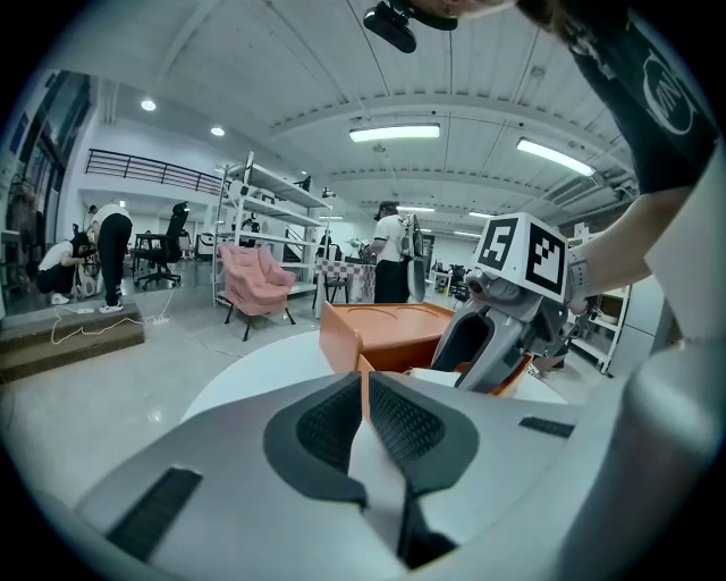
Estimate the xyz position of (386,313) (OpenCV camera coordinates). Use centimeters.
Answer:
(4.1, 4.2, 29.5)

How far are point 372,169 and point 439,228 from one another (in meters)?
2.766

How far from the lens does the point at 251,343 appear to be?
1353mm

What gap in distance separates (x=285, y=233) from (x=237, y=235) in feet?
11.939

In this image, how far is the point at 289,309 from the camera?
2.401 m

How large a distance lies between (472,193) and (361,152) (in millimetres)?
2824

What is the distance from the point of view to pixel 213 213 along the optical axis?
5.504 metres

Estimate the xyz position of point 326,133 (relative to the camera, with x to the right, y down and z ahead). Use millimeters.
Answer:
(-601, -2570, 2203)

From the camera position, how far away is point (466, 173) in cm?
275.8

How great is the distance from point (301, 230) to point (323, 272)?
4.391 metres

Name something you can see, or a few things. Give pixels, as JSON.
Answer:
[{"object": "pink armchair", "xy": [255, 285]}]

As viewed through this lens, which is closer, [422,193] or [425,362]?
[425,362]

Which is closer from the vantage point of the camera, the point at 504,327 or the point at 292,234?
the point at 504,327

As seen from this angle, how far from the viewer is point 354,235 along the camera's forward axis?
16.832ft

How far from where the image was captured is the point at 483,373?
125 millimetres

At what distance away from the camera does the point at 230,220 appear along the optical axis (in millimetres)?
5724

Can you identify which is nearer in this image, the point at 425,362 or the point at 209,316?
the point at 425,362

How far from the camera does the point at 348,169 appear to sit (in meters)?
3.444
